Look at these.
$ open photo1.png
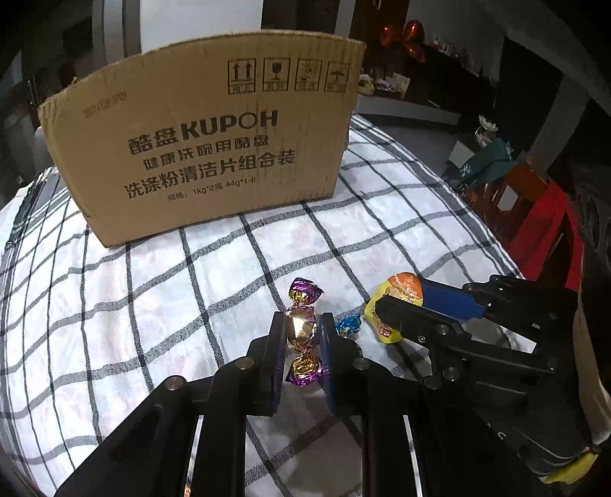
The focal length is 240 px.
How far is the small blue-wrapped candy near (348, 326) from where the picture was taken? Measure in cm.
15.2

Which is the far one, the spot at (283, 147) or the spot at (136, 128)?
spot at (283, 147)

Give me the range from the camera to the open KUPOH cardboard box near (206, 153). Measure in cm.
14.0

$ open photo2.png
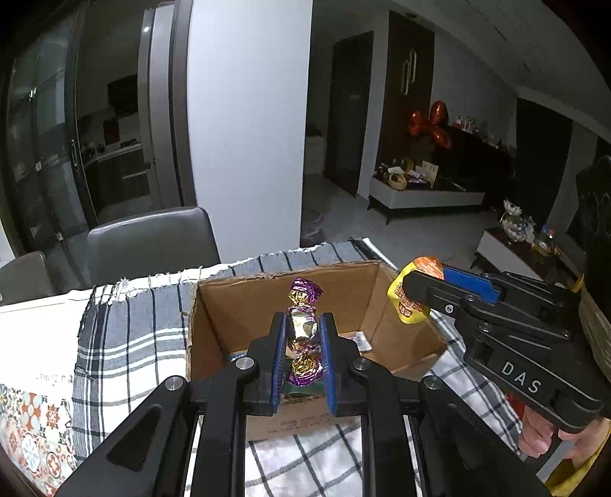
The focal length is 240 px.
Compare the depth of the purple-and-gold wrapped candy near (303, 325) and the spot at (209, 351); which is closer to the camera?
purple-and-gold wrapped candy near (303, 325)

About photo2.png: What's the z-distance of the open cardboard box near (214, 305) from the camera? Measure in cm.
26.1

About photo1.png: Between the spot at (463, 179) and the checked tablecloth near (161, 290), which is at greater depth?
spot at (463, 179)

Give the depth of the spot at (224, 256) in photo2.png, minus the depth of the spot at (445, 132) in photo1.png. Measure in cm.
-110.7

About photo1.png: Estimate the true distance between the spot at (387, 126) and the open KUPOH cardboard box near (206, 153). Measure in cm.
259.4

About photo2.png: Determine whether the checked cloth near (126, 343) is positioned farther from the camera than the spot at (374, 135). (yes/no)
no

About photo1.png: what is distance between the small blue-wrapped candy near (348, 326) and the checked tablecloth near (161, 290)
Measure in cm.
14.1

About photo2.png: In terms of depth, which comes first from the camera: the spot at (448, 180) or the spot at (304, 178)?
spot at (448, 180)

